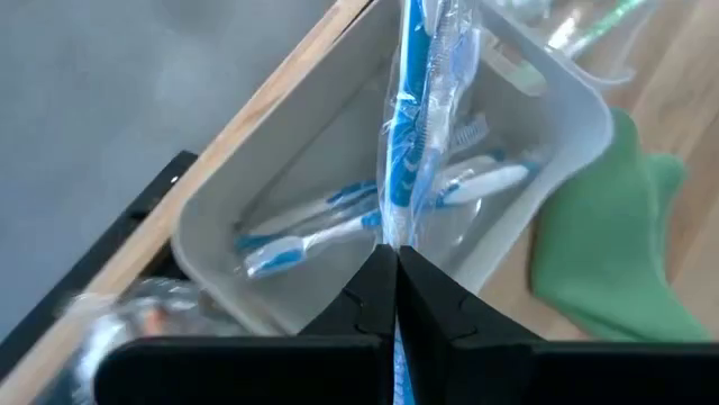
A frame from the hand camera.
Euclidean the blue plastic-wrapped toothbrush near [407, 124]–pixel [116, 178] (inches): 46.6
spatial distance pixel [128, 314] to pixel [88, 20] (inches): 54.1
camera-to-pixel [116, 178] distance (inches): 41.2
sensor-to-blue plastic-wrapped toothbrush near [407, 124] distance (inches): 4.4
pixel [433, 353] depth estimate (inches): 2.7
shallower of pixel [87, 134] and pixel [128, 314]: pixel [128, 314]
real distance pixel [655, 101] to pixel [87, 134] (inches): 51.2
distance pixel [266, 205] to pixel [433, 353] (inches): 6.9
